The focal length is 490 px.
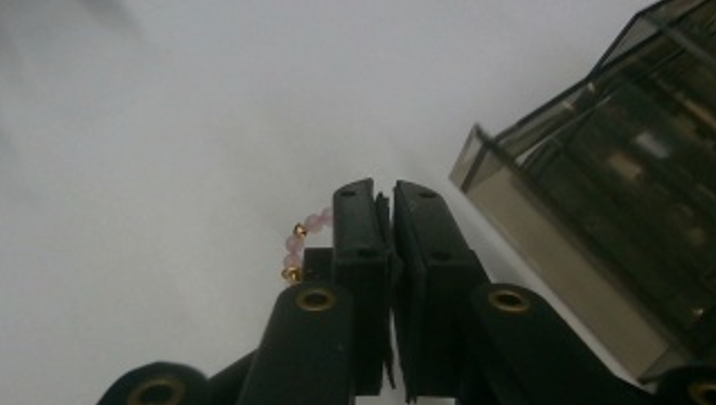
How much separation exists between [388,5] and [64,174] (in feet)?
0.684

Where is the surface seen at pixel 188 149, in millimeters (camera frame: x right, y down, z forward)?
(-84, -26, 237)

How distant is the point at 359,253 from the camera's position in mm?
82

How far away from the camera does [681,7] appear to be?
16.9 cm

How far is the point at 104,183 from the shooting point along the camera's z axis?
0.223 metres

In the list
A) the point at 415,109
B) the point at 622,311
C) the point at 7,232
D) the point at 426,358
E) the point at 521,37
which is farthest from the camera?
the point at 521,37

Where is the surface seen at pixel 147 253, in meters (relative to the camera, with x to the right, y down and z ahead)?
(-0.092, 0.022, 0.209)

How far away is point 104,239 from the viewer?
210mm

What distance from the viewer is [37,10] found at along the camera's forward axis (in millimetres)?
271

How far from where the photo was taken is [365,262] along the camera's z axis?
0.080 meters

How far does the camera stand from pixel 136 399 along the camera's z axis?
0.056m

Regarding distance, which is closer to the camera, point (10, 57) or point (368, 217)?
point (368, 217)

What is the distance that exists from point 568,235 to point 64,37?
27.6 cm

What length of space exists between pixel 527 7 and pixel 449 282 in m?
0.295

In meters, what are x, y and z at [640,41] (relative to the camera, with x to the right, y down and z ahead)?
(0.093, -0.053, 0.165)

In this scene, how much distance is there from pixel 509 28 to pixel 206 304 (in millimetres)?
243

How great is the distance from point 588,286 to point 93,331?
180 millimetres

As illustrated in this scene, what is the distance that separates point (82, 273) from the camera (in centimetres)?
20.2

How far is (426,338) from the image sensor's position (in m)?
0.079

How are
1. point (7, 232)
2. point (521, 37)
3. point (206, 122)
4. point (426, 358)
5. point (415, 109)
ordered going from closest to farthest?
point (426, 358), point (7, 232), point (206, 122), point (415, 109), point (521, 37)

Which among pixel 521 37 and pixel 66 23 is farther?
pixel 521 37

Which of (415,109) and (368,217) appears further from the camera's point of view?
(415,109)
